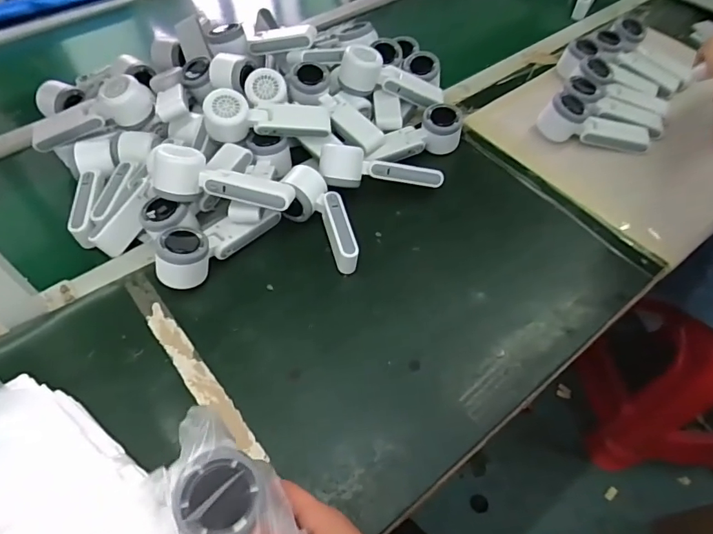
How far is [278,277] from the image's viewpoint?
591 mm

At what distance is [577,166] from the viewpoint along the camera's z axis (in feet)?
2.468

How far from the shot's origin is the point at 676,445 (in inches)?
40.87

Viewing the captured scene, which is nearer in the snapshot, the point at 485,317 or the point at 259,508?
the point at 259,508

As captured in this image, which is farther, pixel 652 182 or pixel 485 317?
pixel 652 182

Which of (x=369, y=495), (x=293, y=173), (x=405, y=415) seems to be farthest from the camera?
(x=293, y=173)

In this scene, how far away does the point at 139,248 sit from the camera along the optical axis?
0.608 m

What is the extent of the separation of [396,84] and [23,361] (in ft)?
1.944

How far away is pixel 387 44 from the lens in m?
0.741

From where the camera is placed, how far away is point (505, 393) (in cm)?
50.1

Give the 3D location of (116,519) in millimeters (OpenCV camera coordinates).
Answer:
(-196, 207, 390)

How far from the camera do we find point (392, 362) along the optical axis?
52.5cm

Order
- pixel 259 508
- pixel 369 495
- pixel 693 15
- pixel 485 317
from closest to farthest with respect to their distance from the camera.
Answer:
pixel 259 508, pixel 369 495, pixel 485 317, pixel 693 15

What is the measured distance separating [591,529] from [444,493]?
1.177 ft

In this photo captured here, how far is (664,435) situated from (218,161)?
1.063 metres

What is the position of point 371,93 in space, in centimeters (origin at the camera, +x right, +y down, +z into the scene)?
(2.2, -26.3, 72.2)

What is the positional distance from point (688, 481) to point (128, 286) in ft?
4.177

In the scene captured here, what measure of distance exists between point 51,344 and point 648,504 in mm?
1294

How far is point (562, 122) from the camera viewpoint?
0.699 metres

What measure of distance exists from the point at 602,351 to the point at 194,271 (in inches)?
35.07

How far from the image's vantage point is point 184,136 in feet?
2.260

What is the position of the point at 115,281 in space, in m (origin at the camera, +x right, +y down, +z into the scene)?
(-0.288, 0.017, 0.572)
